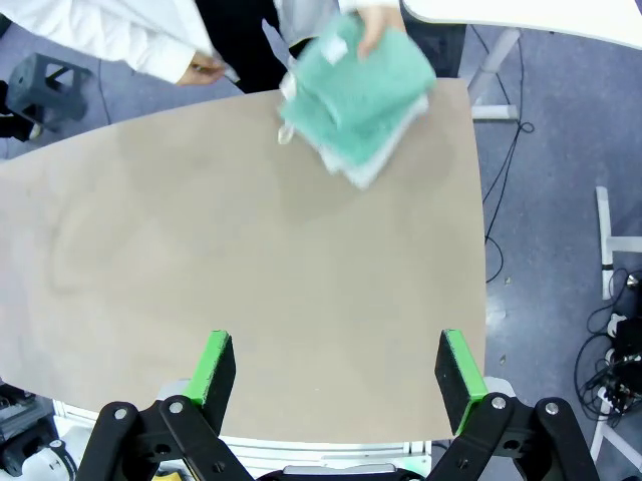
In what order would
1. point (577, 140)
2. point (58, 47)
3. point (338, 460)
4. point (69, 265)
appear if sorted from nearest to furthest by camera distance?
point (69, 265)
point (338, 460)
point (577, 140)
point (58, 47)

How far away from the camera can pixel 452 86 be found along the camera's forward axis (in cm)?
52.7

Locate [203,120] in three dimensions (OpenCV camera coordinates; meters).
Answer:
(-0.208, -0.223, 0.584)

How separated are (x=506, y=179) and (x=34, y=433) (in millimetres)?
3021

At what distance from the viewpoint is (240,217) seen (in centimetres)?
57.6

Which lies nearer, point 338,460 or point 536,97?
point 338,460

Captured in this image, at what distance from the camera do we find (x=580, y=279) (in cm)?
130.6

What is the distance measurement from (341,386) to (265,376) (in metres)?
0.13

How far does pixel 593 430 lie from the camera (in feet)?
4.18

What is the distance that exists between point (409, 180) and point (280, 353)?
0.34m

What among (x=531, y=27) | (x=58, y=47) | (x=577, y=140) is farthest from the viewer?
(x=58, y=47)

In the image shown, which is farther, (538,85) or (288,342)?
(538,85)

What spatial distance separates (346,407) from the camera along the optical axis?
0.56 metres

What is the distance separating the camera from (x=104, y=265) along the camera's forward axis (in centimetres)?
61.5

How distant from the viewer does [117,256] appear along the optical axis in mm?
610

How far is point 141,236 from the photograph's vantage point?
60.2 cm

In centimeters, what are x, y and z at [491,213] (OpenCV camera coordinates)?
(68.7, -14.1, 136.5)

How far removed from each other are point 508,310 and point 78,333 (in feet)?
4.85

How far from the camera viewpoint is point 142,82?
1.56 m

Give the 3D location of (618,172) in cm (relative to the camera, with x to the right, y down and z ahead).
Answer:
(139.3, -35.6, 126.8)

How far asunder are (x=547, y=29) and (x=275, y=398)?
855mm

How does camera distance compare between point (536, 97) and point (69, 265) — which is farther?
point (536, 97)

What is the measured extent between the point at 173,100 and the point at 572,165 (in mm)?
1861
